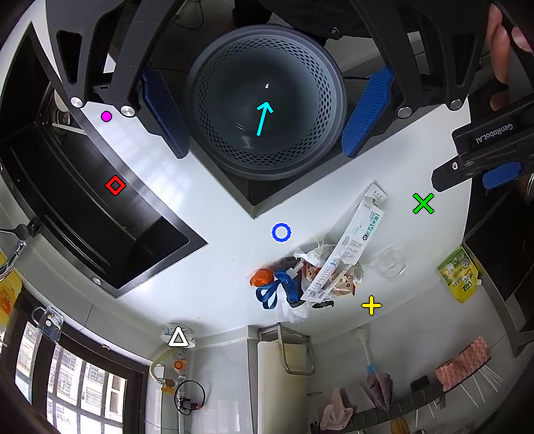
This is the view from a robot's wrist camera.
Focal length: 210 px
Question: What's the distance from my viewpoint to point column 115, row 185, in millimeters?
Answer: 474mm or so.

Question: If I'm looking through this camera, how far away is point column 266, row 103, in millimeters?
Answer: Point column 266, row 103 sits about 466mm away.

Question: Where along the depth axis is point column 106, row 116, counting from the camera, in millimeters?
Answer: Approximately 205mm.

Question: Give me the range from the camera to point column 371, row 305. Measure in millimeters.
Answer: Close to 572mm.

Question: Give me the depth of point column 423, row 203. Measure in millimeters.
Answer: Somewhere near 337mm.

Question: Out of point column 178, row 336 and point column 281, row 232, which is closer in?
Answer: Point column 281, row 232.

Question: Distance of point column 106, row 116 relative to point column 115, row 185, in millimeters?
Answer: About 346mm.

